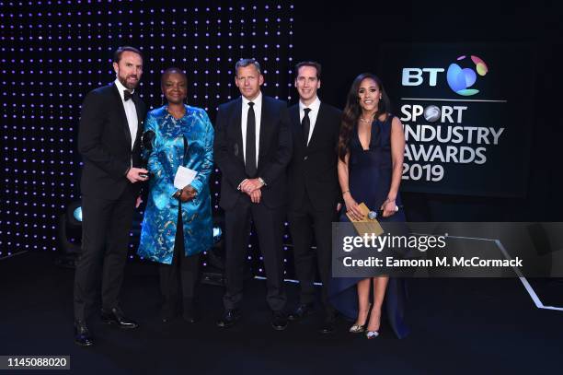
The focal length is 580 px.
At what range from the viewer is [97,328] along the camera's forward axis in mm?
3756

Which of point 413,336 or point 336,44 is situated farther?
point 336,44

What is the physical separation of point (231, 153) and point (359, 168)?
815 mm

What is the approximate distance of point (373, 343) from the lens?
11.8ft

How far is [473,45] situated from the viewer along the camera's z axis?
17.2ft

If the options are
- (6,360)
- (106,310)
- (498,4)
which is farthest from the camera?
(498,4)

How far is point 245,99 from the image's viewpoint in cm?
368

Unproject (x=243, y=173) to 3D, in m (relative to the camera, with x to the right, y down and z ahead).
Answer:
(-0.24, -0.09, 3.66)

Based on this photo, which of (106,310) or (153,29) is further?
(153,29)

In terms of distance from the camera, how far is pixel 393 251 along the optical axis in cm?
366

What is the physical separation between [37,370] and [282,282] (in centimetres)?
156

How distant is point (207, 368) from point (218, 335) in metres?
0.46

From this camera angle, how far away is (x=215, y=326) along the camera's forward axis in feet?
12.5

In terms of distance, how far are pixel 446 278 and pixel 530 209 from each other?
43.0 inches

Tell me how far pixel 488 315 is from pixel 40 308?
3227 mm

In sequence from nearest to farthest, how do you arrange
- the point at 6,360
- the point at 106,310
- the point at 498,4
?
1. the point at 6,360
2. the point at 106,310
3. the point at 498,4

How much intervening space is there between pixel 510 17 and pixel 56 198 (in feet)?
15.1

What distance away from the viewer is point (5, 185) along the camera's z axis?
579 centimetres

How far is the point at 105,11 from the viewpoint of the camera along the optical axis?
5320mm

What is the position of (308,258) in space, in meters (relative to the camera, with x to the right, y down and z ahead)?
(0.18, 0.48, 3.89)

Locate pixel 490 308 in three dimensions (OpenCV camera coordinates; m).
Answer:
(1.58, 0.91, 4.36)

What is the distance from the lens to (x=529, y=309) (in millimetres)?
4348

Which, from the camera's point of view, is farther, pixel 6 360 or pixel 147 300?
pixel 147 300
